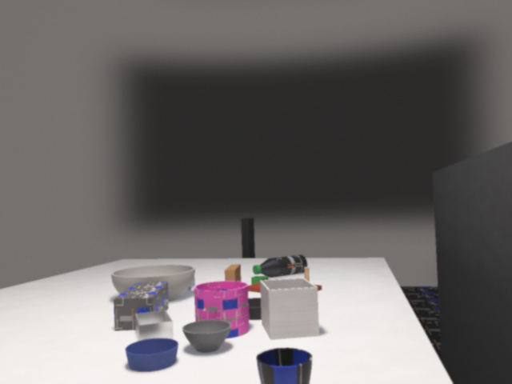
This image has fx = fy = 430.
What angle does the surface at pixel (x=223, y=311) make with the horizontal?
90°

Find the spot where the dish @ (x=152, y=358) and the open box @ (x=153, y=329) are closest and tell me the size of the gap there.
5.3 cm

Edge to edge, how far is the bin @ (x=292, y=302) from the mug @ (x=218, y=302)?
2.7 cm

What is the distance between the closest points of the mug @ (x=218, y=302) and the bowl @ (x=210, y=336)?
0.8 cm

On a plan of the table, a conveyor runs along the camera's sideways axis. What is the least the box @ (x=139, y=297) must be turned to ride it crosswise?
2°

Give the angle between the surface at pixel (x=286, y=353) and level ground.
84°

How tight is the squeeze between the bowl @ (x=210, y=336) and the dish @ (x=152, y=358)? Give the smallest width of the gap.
1.7 cm

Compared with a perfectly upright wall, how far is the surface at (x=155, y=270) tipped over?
9°

